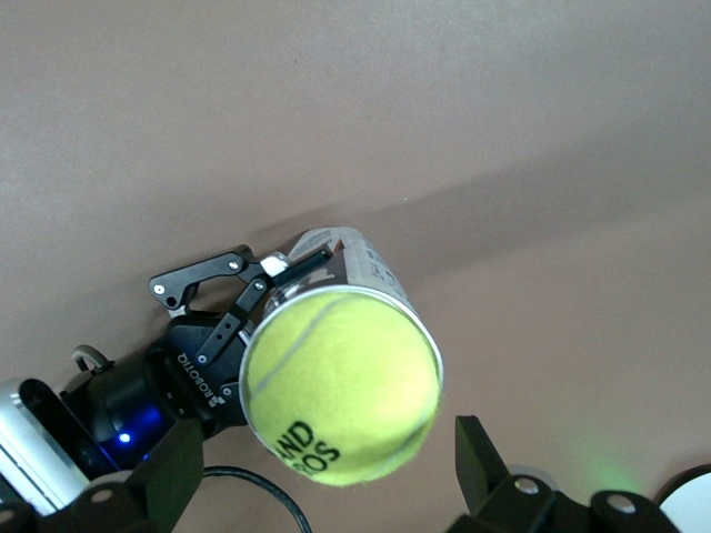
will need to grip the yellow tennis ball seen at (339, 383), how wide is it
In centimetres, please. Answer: Around 8.2 centimetres.
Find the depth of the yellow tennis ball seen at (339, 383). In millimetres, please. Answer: Around 163 millimetres.
